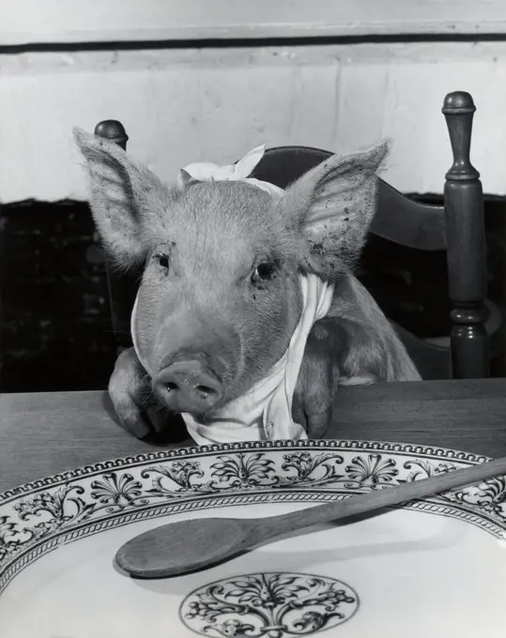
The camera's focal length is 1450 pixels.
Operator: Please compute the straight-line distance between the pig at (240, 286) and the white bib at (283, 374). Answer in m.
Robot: About 0.10 m
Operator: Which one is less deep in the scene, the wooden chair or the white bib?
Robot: The white bib
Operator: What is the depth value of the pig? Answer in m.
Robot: About 1.30 m
